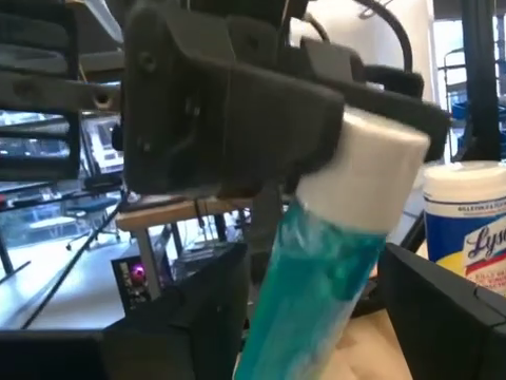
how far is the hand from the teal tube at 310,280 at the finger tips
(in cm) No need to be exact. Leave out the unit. 4
